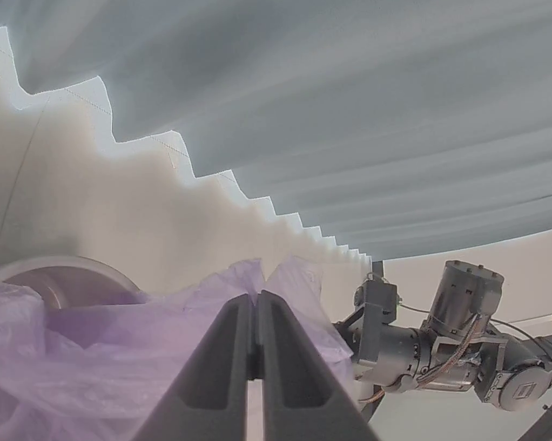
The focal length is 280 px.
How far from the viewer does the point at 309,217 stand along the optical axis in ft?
3.476

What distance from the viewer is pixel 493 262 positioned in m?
1.687

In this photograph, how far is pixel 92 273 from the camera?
0.811ft

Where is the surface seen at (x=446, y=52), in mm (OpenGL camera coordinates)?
(269, 238, -340)

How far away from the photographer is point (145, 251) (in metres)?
0.548

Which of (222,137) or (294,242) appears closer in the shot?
(222,137)

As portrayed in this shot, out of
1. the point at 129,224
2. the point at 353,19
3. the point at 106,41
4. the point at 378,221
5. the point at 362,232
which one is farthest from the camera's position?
the point at 362,232

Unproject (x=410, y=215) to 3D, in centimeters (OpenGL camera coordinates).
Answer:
(48.5, 0.4, -98.2)

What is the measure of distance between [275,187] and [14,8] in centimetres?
68.3

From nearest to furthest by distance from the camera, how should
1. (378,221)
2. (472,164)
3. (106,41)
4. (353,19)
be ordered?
1. (353,19)
2. (106,41)
3. (472,164)
4. (378,221)

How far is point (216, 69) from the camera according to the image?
0.324 meters

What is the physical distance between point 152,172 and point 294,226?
661 mm

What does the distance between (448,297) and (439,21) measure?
0.262m

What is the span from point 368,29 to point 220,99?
20.4cm

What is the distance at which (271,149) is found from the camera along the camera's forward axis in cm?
53.7

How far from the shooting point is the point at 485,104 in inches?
14.05

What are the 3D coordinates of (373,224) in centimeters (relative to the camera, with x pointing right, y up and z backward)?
(39.5, -2.7, -113.2)

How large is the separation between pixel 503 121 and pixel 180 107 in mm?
611

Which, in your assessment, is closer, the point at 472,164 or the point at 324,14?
the point at 324,14

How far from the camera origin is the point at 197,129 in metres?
0.566

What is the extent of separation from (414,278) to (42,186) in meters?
2.123

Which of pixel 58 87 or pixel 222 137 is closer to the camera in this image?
pixel 58 87

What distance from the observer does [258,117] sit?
1.665 ft
